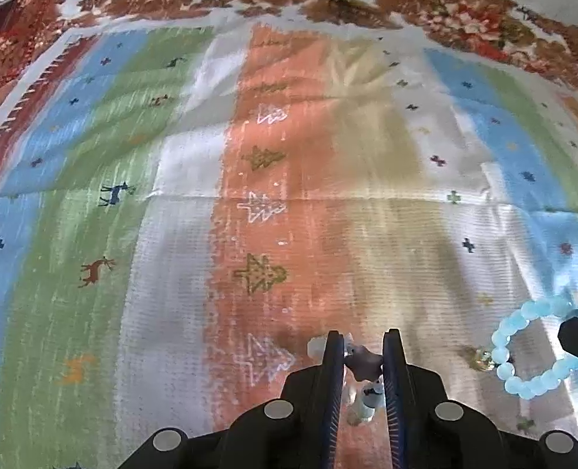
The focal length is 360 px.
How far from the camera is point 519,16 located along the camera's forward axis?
729mm

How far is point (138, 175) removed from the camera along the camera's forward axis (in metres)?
0.331

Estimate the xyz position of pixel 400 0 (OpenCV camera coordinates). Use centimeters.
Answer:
(22.7, -55.0, 68.1)

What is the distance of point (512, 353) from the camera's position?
0.809ft

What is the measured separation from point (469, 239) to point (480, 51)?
55.6cm

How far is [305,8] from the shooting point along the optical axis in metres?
0.624

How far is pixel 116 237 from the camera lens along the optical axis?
28.8cm

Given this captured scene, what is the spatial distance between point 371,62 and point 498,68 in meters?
0.316

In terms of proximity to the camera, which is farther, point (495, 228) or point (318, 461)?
point (495, 228)

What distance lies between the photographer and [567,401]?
0.687ft

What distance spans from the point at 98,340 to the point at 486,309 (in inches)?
12.37

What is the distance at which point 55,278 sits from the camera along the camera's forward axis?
0.259 meters

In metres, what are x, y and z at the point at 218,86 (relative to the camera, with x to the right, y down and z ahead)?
(-0.097, -0.189, 0.434)

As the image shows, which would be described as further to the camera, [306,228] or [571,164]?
[571,164]

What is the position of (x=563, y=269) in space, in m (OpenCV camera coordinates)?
(0.290, 0.035, 0.303)

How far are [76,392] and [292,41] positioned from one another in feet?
1.772

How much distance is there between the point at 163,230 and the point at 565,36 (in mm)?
1148

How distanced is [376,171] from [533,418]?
0.276 meters

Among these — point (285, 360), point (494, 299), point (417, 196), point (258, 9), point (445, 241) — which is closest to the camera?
point (285, 360)

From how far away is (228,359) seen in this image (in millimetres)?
236

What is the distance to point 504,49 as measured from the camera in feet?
2.170

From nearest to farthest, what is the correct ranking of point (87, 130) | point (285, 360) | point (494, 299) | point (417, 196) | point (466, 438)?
point (466, 438)
point (285, 360)
point (494, 299)
point (417, 196)
point (87, 130)

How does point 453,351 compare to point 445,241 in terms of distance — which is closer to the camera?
point 453,351
